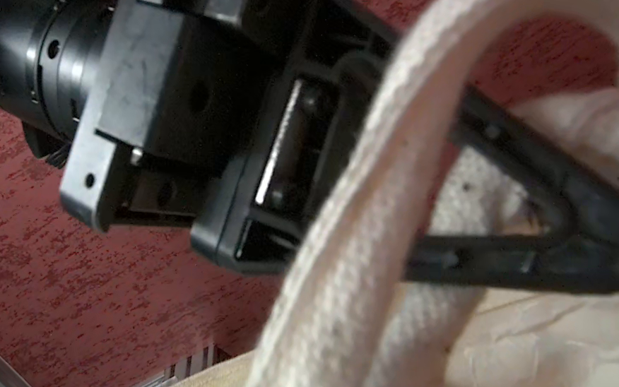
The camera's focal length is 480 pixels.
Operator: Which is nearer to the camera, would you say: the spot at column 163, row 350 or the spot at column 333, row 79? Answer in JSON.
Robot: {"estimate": "spot at column 333, row 79"}
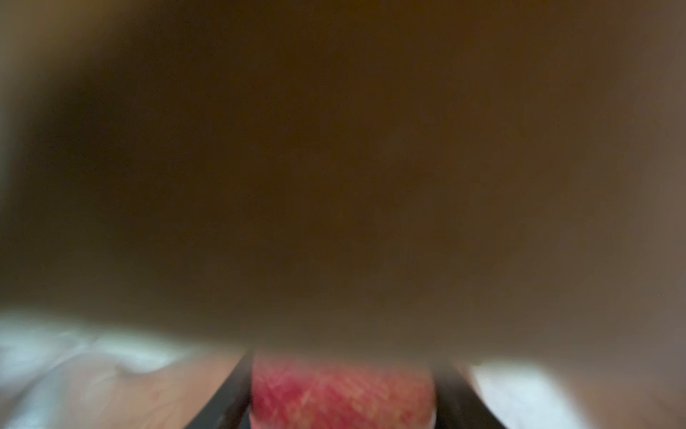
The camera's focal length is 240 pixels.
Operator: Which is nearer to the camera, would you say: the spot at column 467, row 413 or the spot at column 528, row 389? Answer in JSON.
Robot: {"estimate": "spot at column 467, row 413"}
